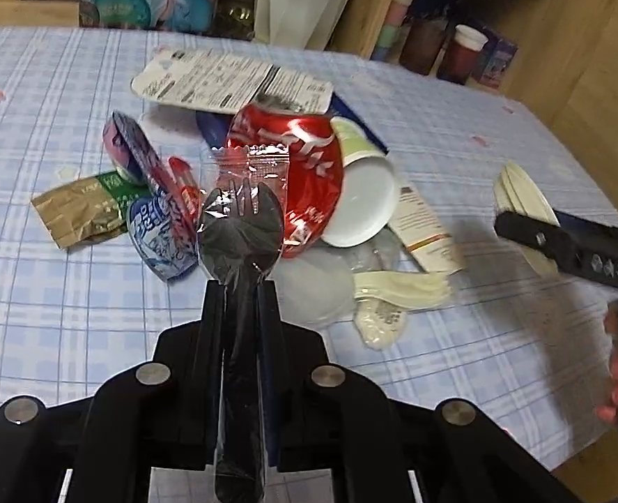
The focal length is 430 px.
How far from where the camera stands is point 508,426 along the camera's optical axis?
280mm

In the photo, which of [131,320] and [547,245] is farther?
[131,320]

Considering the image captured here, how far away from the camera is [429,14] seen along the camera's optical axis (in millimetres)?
861

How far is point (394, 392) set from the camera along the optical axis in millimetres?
274

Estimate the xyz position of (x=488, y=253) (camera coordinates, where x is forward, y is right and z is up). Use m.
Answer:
(0.405, 0.181, -0.008)

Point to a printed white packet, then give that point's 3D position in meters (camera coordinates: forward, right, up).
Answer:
[234,84], at (0.341, -0.061, 0.141)

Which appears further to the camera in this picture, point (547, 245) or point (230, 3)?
point (230, 3)

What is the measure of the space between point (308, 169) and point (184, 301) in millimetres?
114

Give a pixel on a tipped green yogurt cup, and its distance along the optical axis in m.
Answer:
(359,196), 0.299 m

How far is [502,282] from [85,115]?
1.395 feet

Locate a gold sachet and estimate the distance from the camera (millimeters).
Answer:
(77,210), 261 millimeters

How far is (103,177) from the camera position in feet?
0.95

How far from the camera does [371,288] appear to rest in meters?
0.29

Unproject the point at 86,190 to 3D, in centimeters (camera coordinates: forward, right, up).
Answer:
(27.4, -15.7, 4.0)

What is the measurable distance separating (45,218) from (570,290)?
0.50 m

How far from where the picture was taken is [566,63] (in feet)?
2.35

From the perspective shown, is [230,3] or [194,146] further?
[230,3]

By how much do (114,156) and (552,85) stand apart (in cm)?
86.6

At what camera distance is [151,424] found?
0.07 meters

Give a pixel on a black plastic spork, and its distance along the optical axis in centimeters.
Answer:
(241, 231), 12.5 centimeters

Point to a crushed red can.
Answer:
[297, 164]

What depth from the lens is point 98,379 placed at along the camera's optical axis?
0.21m
